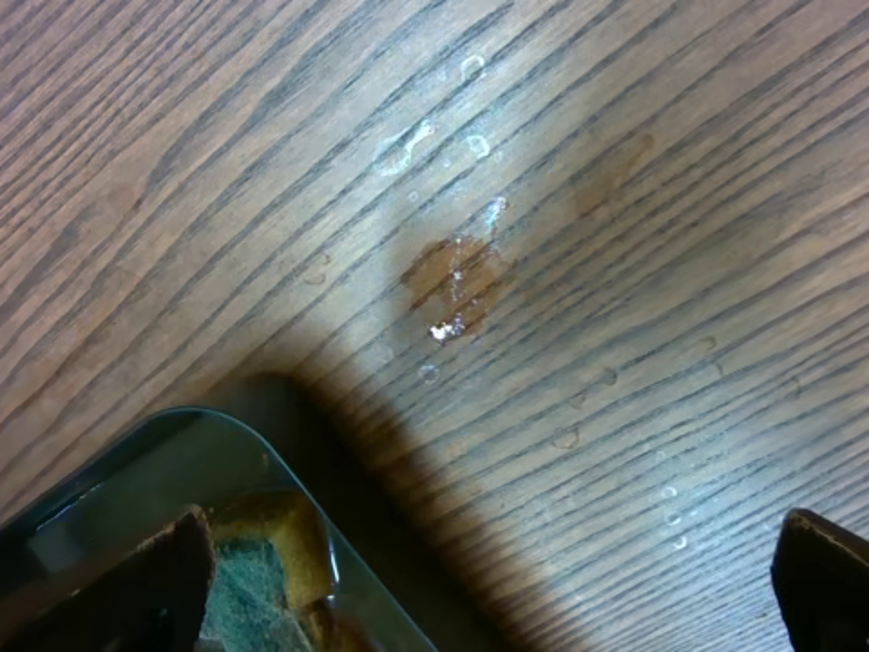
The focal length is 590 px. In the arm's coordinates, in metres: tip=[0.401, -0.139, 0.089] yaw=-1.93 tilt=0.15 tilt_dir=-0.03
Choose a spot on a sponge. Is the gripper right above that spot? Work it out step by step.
Sponge: pixel (243, 580)
Spot straight below the gripper: (506, 347)
Error right in the picture ≈ -0.079 m
Error up in the picture ≈ -0.067 m
Picture right, in the arm's axes = (cos(yaw), sin(yaw)) = (cos(-1.93), sin(-1.93)) = (-0.352, -0.936)
Picture up, in the arm's axes = (-sin(yaw), cos(yaw)) = (0.936, -0.352)
Move = error right × picture right + error up × picture up = -0.079 × (-0.352, -0.936) + (-0.067) × (0.936, -0.352) = (-0.035, 0.098) m
New position = tip + move = (0.401, -0.139) + (-0.035, 0.098) = (0.366, -0.041) m
Distance to move = √((-0.035)² + 0.098²) = 0.104 m
Lined up (within 0.02 m)? 0.104 ≥ 0.02, so no
